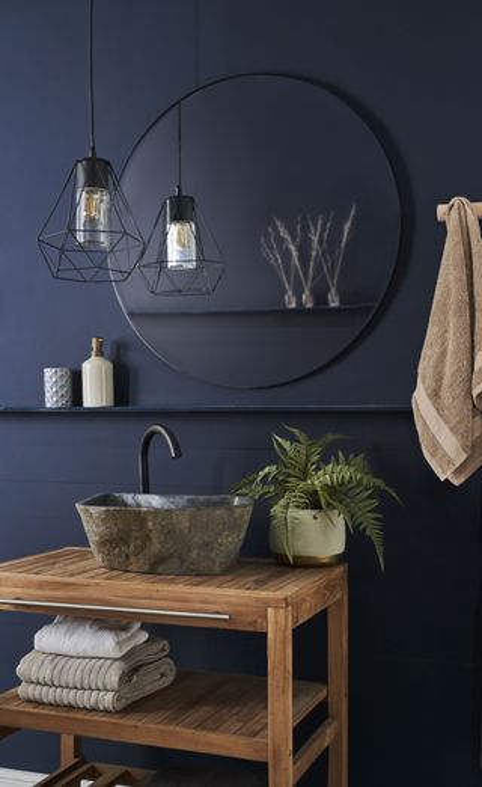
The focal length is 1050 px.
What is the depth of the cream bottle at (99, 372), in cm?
293.2
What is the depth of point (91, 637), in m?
2.473
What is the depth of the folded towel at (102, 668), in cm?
244.9
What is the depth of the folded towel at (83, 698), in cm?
244.1
